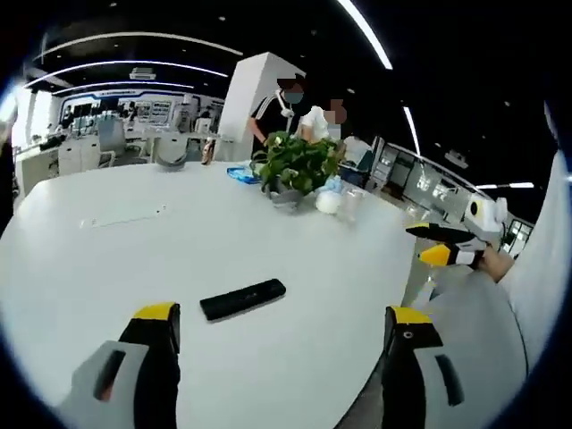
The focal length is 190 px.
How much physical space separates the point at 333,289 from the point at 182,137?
294.7 cm

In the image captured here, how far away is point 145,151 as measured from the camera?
2.175 metres

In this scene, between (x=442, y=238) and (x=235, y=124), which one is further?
(x=235, y=124)

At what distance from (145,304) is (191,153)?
3282mm

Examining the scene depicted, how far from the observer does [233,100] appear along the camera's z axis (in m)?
3.114

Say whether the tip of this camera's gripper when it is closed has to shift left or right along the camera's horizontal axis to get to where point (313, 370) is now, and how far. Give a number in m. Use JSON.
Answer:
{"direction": "right", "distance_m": 0.043}

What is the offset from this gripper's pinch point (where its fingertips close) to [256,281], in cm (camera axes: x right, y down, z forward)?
(-4.6, 6.1, 21.0)

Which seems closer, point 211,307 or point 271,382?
point 271,382

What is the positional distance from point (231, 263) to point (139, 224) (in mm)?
261

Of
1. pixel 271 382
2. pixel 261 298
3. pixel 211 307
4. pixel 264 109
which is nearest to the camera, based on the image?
pixel 271 382

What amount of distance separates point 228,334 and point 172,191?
0.539 m

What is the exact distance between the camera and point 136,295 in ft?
0.708

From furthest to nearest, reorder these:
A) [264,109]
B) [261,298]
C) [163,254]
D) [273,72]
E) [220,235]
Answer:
[273,72]
[264,109]
[220,235]
[163,254]
[261,298]

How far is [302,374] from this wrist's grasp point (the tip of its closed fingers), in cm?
16.9

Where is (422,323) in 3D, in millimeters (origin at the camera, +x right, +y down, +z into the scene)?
(73, 54, 68)

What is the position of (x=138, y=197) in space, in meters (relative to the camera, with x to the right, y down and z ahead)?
(-0.464, -0.076, 0.470)

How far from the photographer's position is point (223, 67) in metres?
3.640

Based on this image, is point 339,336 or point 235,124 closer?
point 339,336

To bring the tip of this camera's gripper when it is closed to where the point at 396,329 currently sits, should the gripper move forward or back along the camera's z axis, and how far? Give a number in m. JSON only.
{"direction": "back", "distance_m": 0.058}

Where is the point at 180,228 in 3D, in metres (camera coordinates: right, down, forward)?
(-0.251, 0.016, 0.411)

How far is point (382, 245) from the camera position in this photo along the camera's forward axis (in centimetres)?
63.2

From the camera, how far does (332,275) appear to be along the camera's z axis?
16.04 inches

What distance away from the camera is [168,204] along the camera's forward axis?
1.620ft

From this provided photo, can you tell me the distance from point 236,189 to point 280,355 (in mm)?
641

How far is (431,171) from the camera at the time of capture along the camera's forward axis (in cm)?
426.9

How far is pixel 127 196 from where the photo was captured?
459 millimetres

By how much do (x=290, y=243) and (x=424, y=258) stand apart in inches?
13.10
